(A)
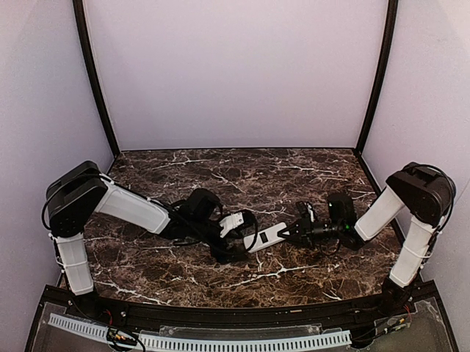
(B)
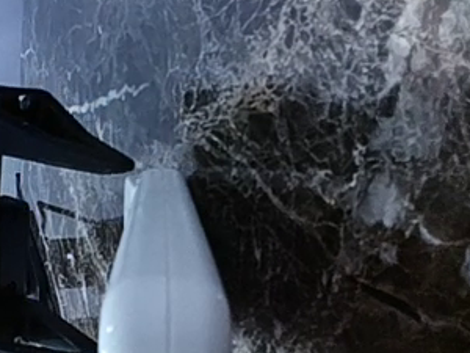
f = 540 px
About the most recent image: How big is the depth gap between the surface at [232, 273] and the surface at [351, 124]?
About 4.9 cm further away.
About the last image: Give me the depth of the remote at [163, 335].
About 6.1 cm.
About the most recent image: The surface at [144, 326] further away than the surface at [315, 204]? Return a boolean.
False
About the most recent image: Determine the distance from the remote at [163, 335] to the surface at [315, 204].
approx 6.7 cm
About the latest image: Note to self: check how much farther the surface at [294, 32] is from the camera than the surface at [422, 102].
3.3 cm more distance.
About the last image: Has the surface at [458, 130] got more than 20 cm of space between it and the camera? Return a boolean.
False
